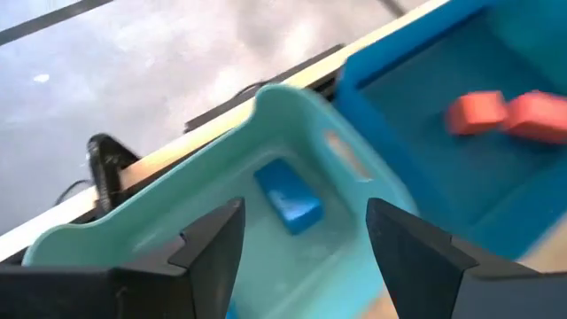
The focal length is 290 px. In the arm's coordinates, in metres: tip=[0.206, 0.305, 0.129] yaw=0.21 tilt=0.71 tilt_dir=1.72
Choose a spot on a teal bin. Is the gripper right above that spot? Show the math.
Teal bin: at (307, 277)
Going straight down, the gripper lands at: (289, 243)
Offset right in the picture ≈ 0.015 m
Offset up in the picture ≈ -0.027 m
Picture right, in the arm's axes = (cos(yaw), sin(yaw)) = (cos(0.21), sin(0.21)) = (0.978, 0.208)
Picture up, in the arm's axes = (-sin(yaw), cos(yaw)) = (-0.208, 0.978)
Move = offset right × picture right + offset up × picture up = 0.015 × (0.978, 0.208) + (-0.027) × (-0.208, 0.978) = (0.020, -0.023) m
Target = tip + move = (0.206, 0.305) + (0.020, -0.023) = (0.226, 0.282) m
Length of the move = √(0.020² + (-0.023)²) = 0.030 m
Lined up (within 0.02 m)? 0.030 ≥ 0.02, so no
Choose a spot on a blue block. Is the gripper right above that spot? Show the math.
Blue block: at (296, 203)
Going straight down, the gripper lands at: (289, 243)
Offset right in the picture ≈ 0.004 m
Offset up in the picture ≈ 0.030 m
Picture right, in the arm's axes = (cos(yaw), sin(yaw)) = (cos(0.21), sin(0.21)) = (0.978, 0.208)
Picture up, in the arm's axes = (-sin(yaw), cos(yaw)) = (-0.208, 0.978)
Move = offset right × picture right + offset up × picture up = 0.004 × (0.978, 0.208) + 0.030 × (-0.208, 0.978) = (-0.002, 0.030) m
Target = tip + move = (0.206, 0.305) + (-0.002, 0.030) = (0.204, 0.335) m
Length of the move = √((-0.002)² + 0.030²) = 0.030 m
Lined up (within 0.02 m)? 0.030 ≥ 0.02, so no
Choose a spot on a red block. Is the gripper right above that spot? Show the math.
Red block: at (477, 111)
Going straight down, the gripper lands at: (289, 243)
Offset right in the picture ≈ 0.170 m
Offset up in the picture ≈ 0.114 m
Picture right, in the arm's axes = (cos(yaw), sin(yaw)) = (cos(0.21), sin(0.21)) = (0.978, 0.208)
Picture up, in the arm's axes = (-sin(yaw), cos(yaw)) = (-0.208, 0.978)
Move = offset right × picture right + offset up × picture up = 0.170 × (0.978, 0.208) + 0.114 × (-0.208, 0.978) = (0.143, 0.147) m
Target = tip + move = (0.206, 0.305) + (0.143, 0.147) = (0.349, 0.452) m
Length of the move = √(0.143² + 0.147²) = 0.205 m
Lined up (within 0.02 m)? 0.205 ≥ 0.02, so no
